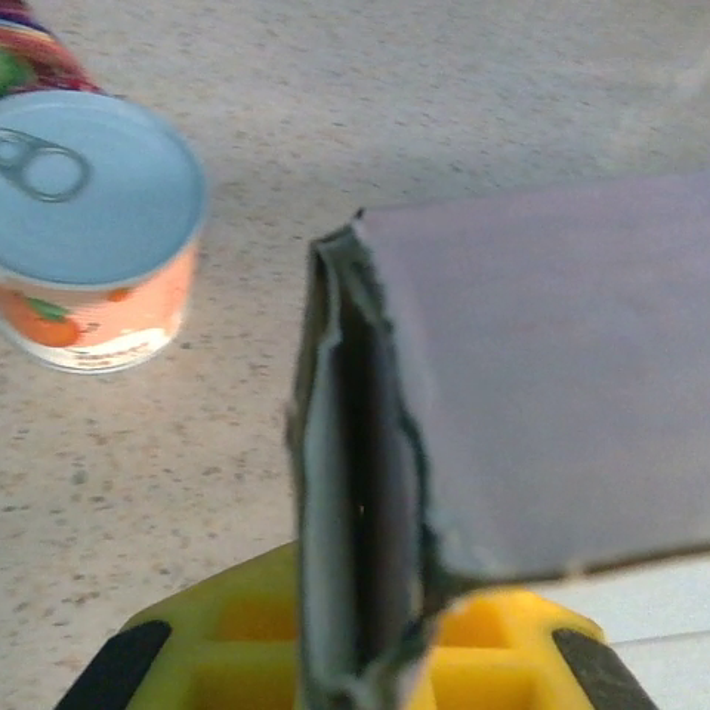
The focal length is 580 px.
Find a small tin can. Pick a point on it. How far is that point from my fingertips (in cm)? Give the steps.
Where the fingertips would meet: pixel (359, 565), depth ≈ 9.3 cm
Small tin can: pixel (71, 191), depth ≈ 17.5 cm
Forward = object depth - fingertip depth = 17.5 - 9.3 = 8.2 cm
Right of the fingertips ≈ -8.7 cm
Down from the fingertips ≈ -8.4 cm
Distance = √(forward² + right² + down²) = √(8.2² + (-8.7)² + (-8.4)²) = 14.6 cm
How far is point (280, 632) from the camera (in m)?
0.07
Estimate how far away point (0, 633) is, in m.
0.17
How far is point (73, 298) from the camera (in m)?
0.17
